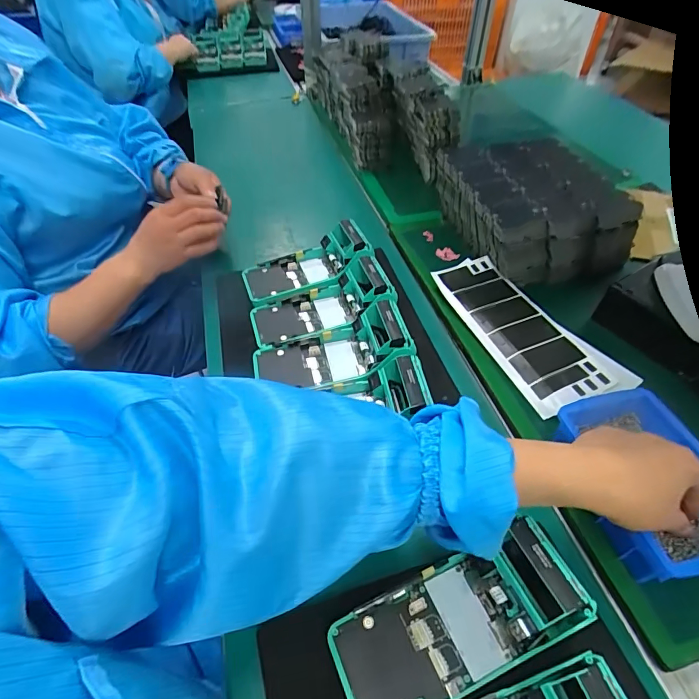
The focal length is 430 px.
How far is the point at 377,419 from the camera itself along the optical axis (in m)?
0.277

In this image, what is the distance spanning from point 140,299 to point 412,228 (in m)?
0.489

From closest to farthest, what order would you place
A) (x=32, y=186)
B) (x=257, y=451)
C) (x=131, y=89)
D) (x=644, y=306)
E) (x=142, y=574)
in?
(x=142, y=574)
(x=257, y=451)
(x=644, y=306)
(x=32, y=186)
(x=131, y=89)

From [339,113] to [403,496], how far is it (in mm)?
947

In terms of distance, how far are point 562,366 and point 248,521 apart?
0.388 metres

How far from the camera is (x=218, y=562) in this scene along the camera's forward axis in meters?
0.207

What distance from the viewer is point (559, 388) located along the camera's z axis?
1.497ft

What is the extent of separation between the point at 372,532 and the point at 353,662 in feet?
0.385

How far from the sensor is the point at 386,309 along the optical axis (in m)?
0.474

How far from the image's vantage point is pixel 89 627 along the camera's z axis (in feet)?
0.600

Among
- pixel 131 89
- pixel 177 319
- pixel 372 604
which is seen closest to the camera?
pixel 372 604

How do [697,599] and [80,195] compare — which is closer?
[697,599]

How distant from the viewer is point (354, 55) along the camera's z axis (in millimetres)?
1025

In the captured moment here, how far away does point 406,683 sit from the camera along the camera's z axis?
290 millimetres

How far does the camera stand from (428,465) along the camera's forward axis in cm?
27.4

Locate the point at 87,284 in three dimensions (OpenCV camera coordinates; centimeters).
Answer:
(-34.8, -8.6, 56.8)

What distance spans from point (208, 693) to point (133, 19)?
1.545 meters

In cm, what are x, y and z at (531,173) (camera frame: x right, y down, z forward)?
(26.9, -25.9, 63.3)

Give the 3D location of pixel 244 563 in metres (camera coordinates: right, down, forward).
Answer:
(-0.052, 0.106, 0.212)

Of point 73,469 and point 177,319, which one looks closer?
point 73,469

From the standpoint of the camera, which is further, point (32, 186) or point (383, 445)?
point (32, 186)

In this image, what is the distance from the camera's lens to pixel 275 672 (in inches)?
11.78

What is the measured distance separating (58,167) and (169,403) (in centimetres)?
55.6
